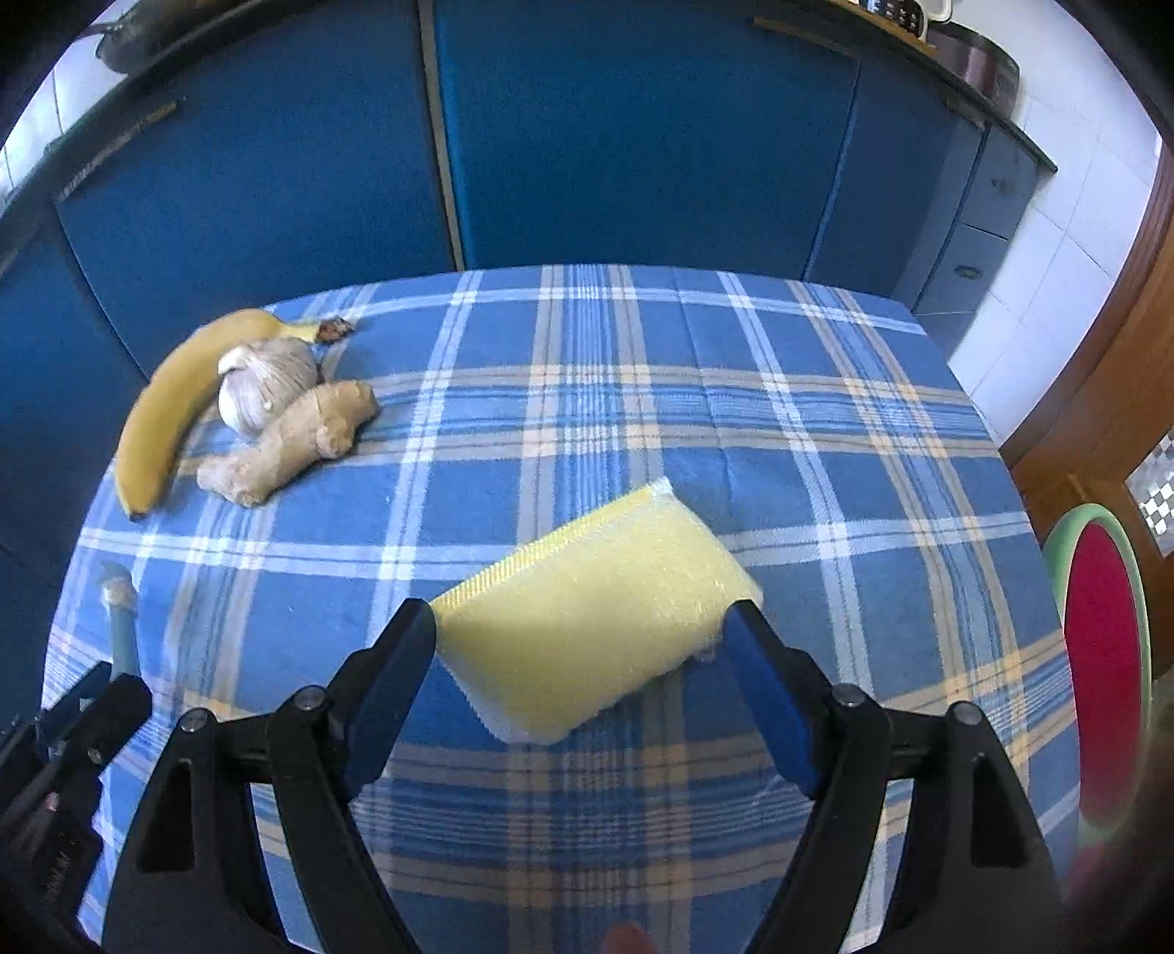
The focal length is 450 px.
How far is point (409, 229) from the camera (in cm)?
33.8
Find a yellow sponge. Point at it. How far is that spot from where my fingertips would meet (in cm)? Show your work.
Where the fingertips would meet: pixel (587, 609), depth ≈ 12.9 cm
Yellow sponge: pixel (602, 624), depth ≈ 11.9 cm
Ahead = object depth − fingertip depth = 11.9 − 12.9 = -1.0 cm
Right of the fingertips ≈ 0.4 cm
Down from the fingertips ≈ 0.1 cm
Straight-line distance = √(ahead² + right² + down²) = √((-1.0)² + 0.4² + 0.1²) = 1.1 cm
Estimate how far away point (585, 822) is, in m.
0.101
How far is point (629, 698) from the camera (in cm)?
12.1
